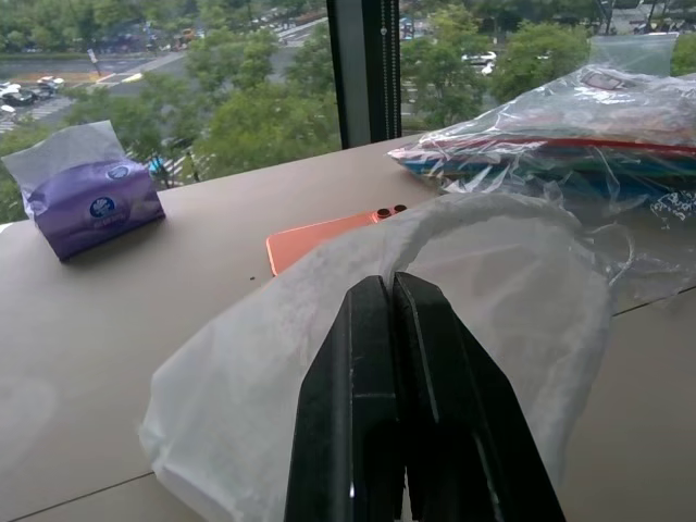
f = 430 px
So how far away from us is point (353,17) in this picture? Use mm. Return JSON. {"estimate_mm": 878}
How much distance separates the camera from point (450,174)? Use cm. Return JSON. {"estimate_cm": 48}
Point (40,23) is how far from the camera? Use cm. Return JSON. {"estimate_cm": 85}
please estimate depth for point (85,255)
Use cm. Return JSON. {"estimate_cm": 46}
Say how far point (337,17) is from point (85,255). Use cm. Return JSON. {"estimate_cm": 74}
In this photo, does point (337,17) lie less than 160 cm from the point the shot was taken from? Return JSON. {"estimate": true}
